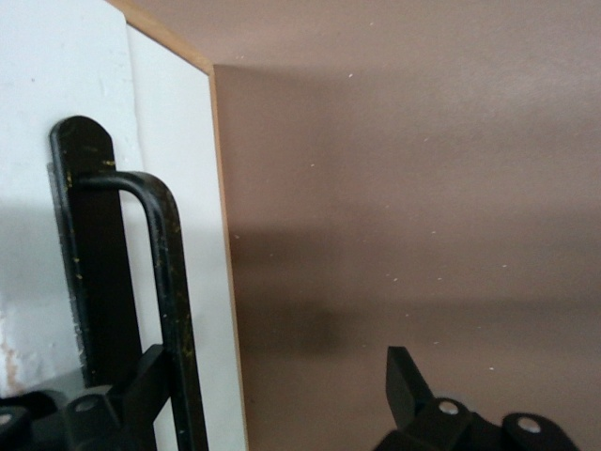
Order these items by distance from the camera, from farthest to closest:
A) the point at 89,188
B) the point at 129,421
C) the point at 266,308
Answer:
the point at 266,308 → the point at 89,188 → the point at 129,421

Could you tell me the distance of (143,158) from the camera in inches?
7.30

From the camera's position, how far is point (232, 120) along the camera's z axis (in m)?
0.287

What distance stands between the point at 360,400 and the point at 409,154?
20.1 centimetres

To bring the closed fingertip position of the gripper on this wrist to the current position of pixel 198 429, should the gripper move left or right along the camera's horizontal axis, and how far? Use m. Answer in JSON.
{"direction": "left", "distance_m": 0.033}

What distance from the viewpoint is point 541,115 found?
24.4cm

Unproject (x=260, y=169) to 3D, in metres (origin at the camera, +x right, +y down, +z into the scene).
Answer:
(-0.034, -0.047, 0.288)

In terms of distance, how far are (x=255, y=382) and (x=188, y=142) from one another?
209mm

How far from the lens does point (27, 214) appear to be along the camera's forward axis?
120mm

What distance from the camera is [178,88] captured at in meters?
0.225

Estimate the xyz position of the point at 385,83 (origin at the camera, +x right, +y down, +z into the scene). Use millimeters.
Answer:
(59, -105, 261)

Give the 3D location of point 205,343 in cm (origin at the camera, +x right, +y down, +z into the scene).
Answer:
(-6.7, 7.8, 24.8)

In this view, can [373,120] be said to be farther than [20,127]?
Yes

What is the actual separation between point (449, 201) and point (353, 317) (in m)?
0.115

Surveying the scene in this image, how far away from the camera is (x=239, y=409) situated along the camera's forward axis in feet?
0.988

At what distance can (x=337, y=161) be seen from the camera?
0.275m

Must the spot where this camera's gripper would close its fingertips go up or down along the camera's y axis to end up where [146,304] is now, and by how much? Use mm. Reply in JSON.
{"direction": "up", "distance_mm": 25}

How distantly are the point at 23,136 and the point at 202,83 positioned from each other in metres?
0.158

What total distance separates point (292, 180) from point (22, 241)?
191 millimetres

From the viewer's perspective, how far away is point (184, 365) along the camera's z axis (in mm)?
141

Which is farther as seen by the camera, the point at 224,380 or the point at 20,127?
the point at 224,380

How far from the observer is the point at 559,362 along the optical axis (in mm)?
264

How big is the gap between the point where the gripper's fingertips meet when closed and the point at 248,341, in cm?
15.5

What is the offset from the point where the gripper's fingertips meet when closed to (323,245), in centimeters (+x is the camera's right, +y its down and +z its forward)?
(2.6, -5.0, 12.2)

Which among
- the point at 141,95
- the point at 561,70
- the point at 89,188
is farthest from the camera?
the point at 561,70

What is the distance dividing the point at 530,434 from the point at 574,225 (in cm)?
21.1

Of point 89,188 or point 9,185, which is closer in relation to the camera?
point 9,185
